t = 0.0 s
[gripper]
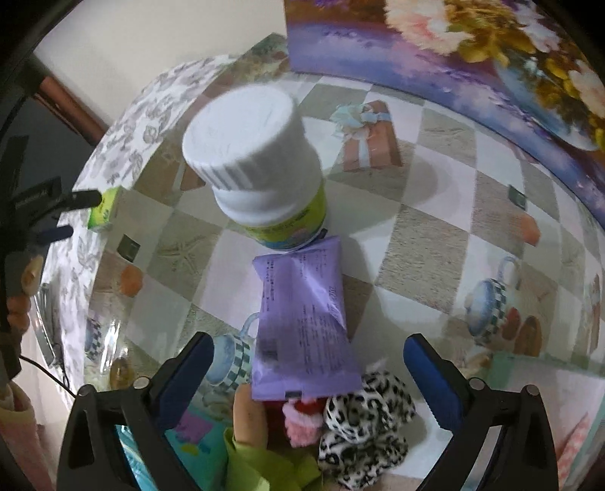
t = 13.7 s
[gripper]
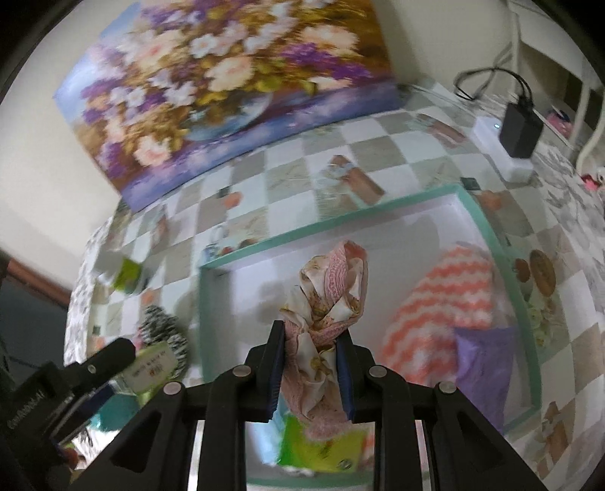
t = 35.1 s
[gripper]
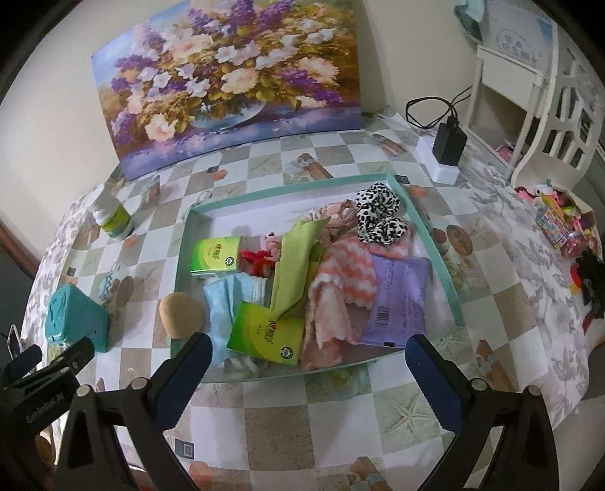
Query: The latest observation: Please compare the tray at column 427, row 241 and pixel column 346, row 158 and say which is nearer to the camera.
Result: The tray at column 427, row 241 is nearer.
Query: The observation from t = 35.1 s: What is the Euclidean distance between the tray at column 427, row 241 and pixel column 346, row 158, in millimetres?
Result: Looks like 212mm.
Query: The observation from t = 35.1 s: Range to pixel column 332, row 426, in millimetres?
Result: Close to 174mm.
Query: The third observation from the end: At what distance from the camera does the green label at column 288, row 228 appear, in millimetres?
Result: Close to 121mm.
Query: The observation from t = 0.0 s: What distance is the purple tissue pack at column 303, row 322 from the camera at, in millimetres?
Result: 125mm or so.
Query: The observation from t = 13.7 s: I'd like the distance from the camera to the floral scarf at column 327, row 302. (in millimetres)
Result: I'd estimate 114mm.
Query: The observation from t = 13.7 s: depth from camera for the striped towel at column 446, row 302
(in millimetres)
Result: Its depth is about 153mm.
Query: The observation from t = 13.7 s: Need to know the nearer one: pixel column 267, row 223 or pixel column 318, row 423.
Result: Pixel column 318, row 423.
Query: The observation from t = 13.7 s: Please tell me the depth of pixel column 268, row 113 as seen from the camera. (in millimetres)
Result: Depth: 307mm.
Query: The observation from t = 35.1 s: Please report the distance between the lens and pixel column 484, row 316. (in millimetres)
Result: Close to 211mm.
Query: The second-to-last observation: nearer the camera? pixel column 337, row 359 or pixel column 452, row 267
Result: It's pixel column 337, row 359.
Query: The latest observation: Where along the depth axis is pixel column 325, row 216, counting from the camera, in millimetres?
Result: 261mm, roughly.
